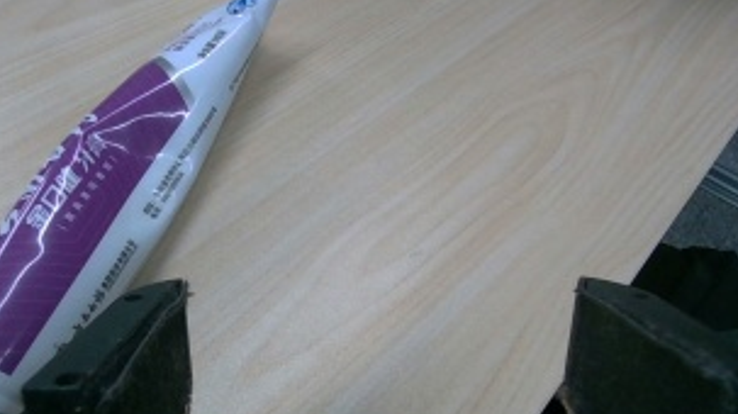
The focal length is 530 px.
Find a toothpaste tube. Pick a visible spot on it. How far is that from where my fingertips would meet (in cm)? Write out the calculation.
Where the fingertips would meet: pixel (383, 305), depth ≈ 11.4 cm
Toothpaste tube: pixel (81, 227), depth ≈ 14.0 cm
Forward = object depth - fingertip depth = 14.0 - 11.4 = 2.6 cm
Right of the fingertips ≈ -7.8 cm
Down from the fingertips ≈ -1.9 cm
Straight-line distance = √(forward² + right² + down²) = √(2.6² + (-7.8)² + (-1.9)²) = 8.4 cm
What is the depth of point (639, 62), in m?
0.249
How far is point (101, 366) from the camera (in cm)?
6.7
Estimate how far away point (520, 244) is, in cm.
18.1
